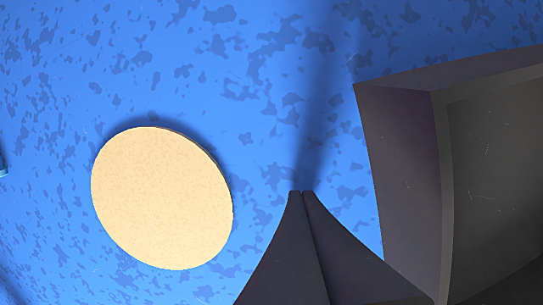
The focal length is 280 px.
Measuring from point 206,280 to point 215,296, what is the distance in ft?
0.052

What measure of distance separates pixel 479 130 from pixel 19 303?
48.8 cm

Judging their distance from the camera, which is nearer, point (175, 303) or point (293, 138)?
point (293, 138)

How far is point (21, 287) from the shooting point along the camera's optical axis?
0.627ft

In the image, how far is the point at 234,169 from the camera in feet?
0.488

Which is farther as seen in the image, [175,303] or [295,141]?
[175,303]

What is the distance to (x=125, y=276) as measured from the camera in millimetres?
173

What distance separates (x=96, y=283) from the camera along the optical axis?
0.581 ft

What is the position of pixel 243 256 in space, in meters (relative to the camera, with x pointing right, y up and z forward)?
(-0.017, -0.065, 0.164)

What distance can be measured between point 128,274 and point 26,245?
11.9 centimetres

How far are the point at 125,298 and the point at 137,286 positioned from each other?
24mm

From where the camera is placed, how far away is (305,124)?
14.2 cm

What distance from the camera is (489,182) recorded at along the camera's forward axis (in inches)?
5.73

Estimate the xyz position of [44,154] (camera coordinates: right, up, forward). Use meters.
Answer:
(-0.161, -0.002, 0.149)

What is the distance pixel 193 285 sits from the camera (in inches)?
6.76

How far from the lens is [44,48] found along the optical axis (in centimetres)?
13.0

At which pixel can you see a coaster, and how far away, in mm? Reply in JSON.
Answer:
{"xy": [162, 197], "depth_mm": 150}

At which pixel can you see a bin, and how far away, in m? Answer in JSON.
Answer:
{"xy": [481, 175], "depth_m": 0.144}
